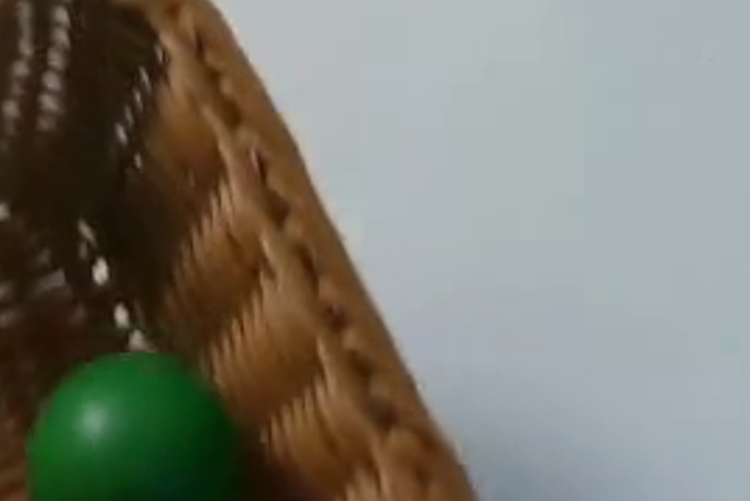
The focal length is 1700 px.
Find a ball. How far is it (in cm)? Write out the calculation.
Pixel: (132, 463)
Endpoints: (29, 457), (239, 457)
Span in the image = 239 - 29 = 210 px
True span: about 4.6 cm
Depth = focal length * true span / span in the image = 1700 * 4.6 / 210 = 37.2 cm
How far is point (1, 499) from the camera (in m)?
0.406
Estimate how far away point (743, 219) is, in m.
0.501
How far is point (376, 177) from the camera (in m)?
0.474
